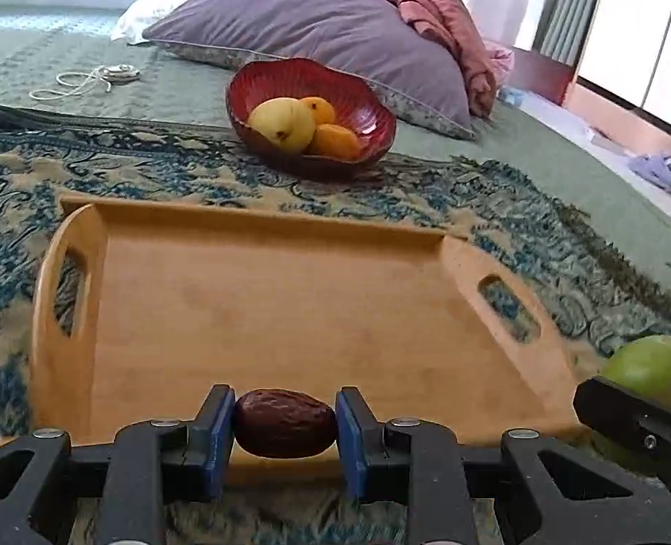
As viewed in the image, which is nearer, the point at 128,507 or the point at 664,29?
the point at 128,507

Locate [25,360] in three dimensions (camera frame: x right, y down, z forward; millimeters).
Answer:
(-178, 51, 272)

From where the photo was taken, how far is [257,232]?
451 millimetres

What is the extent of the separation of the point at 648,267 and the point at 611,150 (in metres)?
0.802

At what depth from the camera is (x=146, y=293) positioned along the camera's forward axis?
0.351 metres

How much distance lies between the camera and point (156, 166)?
52.6 centimetres

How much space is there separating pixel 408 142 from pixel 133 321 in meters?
0.632

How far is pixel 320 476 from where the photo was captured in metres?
0.263

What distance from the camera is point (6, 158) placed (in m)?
0.454

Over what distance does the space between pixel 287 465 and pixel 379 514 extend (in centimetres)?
5.9

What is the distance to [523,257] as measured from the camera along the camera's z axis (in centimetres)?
55.8

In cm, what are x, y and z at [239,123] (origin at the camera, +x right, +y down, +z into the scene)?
(-11.0, -17.2, 59.9)

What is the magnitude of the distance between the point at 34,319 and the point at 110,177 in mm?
258

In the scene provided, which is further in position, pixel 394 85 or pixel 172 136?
pixel 394 85

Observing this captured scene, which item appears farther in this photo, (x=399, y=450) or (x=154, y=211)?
(x=154, y=211)

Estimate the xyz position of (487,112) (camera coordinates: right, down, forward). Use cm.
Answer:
(36.3, -37.6, 119.9)

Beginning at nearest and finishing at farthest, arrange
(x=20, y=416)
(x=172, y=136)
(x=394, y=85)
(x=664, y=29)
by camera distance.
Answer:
1. (x=20, y=416)
2. (x=172, y=136)
3. (x=394, y=85)
4. (x=664, y=29)

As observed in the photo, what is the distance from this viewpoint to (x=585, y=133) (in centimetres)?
141.4

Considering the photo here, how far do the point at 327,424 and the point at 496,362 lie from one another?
288mm

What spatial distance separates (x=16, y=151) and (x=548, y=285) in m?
0.568

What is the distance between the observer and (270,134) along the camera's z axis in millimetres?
589

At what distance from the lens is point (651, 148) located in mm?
1378

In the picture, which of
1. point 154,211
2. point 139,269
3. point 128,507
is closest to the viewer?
point 128,507
